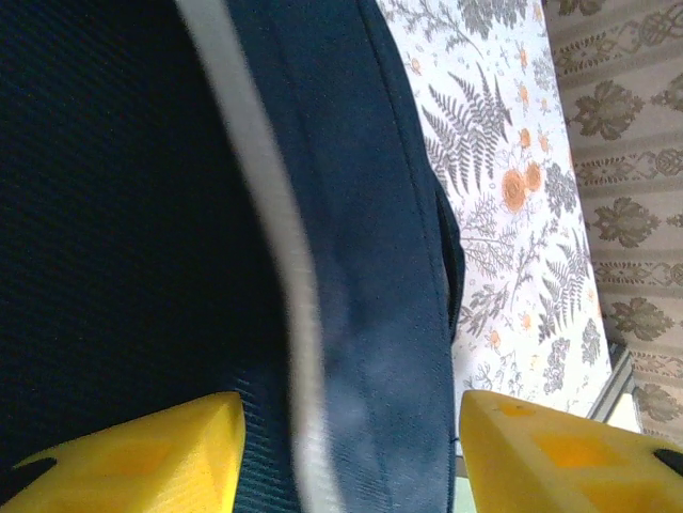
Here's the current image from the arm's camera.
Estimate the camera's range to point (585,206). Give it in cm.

54.7 cm

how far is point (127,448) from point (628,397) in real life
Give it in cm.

70.1 cm

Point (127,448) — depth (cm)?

7.0 cm

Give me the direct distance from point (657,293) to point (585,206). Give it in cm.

14.1 cm

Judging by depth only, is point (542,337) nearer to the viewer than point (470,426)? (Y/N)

N

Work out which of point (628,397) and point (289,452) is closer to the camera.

point (289,452)

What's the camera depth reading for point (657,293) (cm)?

52.7 cm

